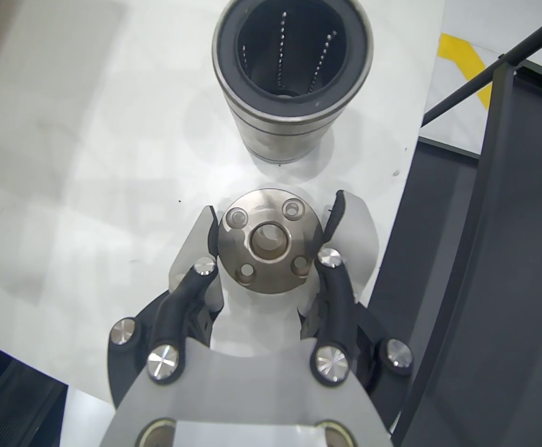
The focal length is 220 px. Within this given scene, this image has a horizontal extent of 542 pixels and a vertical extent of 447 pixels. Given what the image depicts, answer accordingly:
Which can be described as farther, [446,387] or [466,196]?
[466,196]

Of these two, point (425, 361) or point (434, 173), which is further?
point (434, 173)

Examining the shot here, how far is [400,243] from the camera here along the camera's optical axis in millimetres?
703

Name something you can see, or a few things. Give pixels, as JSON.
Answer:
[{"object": "steel sleeve", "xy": [288, 64]}, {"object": "round metal flange", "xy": [233, 241]}]

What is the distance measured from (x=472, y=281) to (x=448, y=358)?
12.0 cm

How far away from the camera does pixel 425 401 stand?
1.100 feet

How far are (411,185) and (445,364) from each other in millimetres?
527

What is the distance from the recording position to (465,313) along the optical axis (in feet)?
1.095

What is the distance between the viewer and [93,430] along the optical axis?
0.345m

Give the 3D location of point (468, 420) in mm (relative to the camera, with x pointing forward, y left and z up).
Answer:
(334, -311, -309)

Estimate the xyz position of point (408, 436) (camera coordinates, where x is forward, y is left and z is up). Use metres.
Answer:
(0.338, -0.213, -0.331)

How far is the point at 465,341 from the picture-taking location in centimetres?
33.2

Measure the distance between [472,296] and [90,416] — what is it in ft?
2.145

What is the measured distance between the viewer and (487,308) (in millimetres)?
332

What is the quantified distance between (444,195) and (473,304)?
0.478 metres

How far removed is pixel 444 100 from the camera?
0.491 meters

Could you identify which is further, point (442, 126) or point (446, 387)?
point (442, 126)

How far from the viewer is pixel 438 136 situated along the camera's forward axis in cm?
75.2
